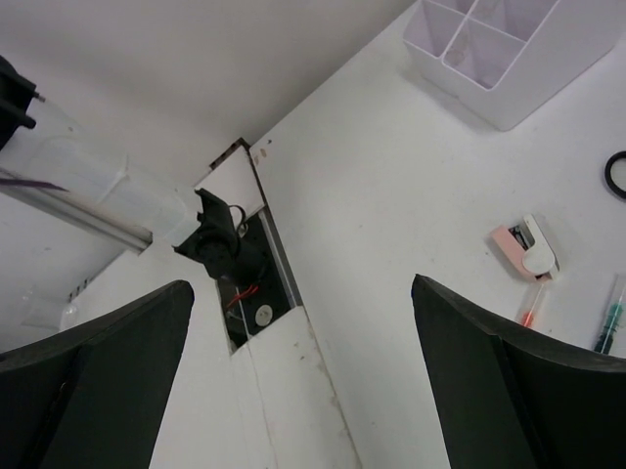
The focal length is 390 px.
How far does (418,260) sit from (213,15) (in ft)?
1.656

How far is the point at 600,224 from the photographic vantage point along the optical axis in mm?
343

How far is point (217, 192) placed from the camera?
74.3cm

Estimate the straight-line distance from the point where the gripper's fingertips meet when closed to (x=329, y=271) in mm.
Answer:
355

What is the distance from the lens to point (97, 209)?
0.745 meters

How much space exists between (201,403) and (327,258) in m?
0.266

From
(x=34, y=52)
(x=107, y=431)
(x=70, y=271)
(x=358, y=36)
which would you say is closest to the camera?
(x=107, y=431)

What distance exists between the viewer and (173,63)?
2.115 ft

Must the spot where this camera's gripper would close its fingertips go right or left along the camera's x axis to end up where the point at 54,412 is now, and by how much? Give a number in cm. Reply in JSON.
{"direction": "left", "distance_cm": 4.4}

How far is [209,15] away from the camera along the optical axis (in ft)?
2.004

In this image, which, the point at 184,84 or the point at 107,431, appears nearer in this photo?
the point at 107,431

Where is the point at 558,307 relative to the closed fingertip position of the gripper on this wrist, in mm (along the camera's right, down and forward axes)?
(218, 42, 185)

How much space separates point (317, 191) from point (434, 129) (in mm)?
187

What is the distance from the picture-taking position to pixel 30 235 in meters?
0.809

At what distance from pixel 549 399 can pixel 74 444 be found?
9.0cm

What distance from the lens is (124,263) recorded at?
2.763 feet

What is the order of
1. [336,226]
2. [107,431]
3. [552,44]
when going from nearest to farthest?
[107,431] < [552,44] < [336,226]

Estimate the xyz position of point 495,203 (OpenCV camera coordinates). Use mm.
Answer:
(193, -36, 410)

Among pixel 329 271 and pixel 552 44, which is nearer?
pixel 552 44

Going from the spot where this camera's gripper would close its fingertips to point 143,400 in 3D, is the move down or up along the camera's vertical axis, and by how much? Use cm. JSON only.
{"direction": "down", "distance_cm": 2.6}

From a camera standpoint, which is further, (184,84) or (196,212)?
(184,84)

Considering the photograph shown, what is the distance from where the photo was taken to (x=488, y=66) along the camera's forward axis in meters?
0.458

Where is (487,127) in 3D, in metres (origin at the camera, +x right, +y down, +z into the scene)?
(0.206, -0.131, 0.457)

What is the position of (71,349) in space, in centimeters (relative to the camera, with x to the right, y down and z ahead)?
(-5.2, 2.4, 8.2)

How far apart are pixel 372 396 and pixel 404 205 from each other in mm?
225

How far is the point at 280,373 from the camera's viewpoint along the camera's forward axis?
47.5 centimetres

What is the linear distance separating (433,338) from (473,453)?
0.036 m
